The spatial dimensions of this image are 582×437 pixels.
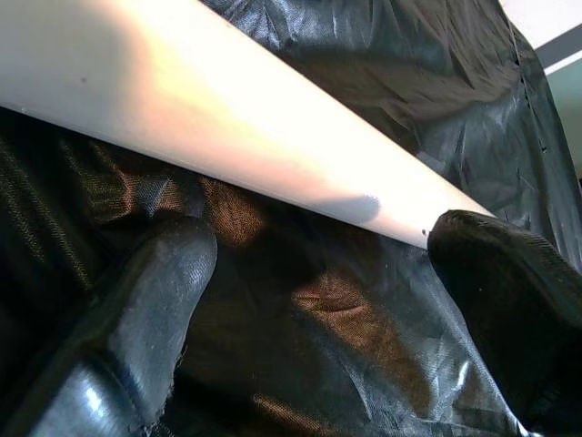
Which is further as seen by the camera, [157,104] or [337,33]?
[337,33]

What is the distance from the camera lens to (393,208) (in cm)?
12.2

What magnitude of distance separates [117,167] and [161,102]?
0.101ft

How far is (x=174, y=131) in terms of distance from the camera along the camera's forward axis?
0.263 ft

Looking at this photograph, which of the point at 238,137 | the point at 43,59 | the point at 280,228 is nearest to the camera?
the point at 43,59

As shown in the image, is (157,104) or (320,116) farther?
(320,116)

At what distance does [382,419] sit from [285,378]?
0.145 ft

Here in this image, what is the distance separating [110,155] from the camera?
9.6 cm

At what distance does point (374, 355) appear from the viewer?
0.13 m

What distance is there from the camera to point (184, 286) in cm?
8.0

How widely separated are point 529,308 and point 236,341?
75mm

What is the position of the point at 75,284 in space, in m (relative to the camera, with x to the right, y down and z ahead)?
(-0.051, 0.016, 0.085)

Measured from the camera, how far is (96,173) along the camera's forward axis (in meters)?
0.09

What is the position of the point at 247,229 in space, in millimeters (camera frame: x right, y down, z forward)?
(-15, 4, 118)

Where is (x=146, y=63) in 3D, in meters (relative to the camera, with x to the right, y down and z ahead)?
(-0.029, -0.030, 0.071)

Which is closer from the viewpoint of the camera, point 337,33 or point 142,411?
point 142,411

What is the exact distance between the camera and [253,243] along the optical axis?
0.12 meters

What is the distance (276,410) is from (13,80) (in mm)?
100

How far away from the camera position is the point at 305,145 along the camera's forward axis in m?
0.10

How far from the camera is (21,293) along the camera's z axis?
7.8 centimetres

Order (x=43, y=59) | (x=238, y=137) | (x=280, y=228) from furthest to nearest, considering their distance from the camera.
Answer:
(x=280, y=228), (x=238, y=137), (x=43, y=59)

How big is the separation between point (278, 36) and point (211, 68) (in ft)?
0.19

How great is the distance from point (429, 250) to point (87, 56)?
0.299ft
